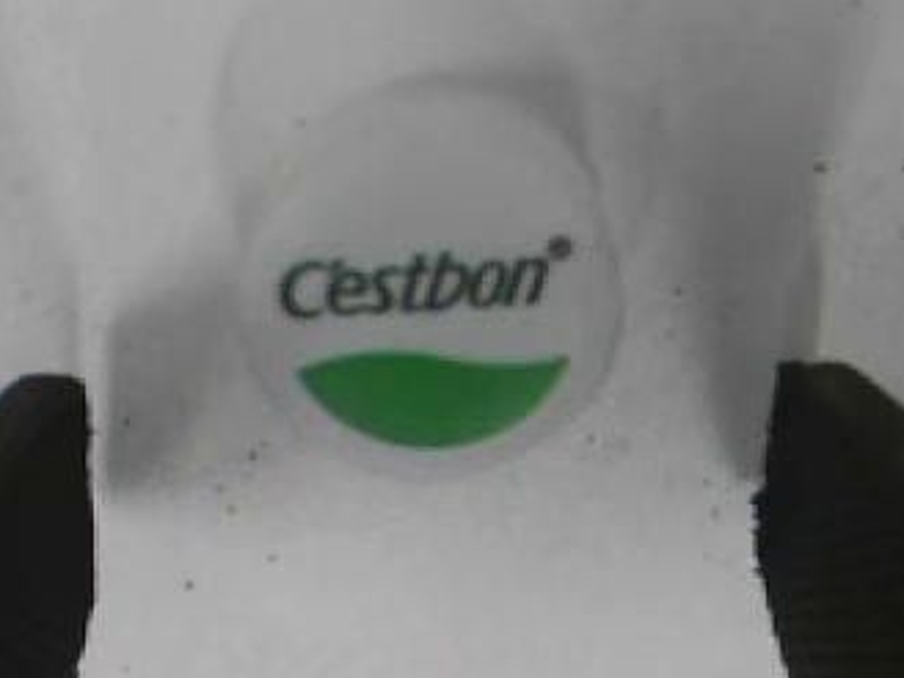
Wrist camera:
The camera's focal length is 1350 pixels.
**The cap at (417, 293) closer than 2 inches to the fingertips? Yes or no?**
yes

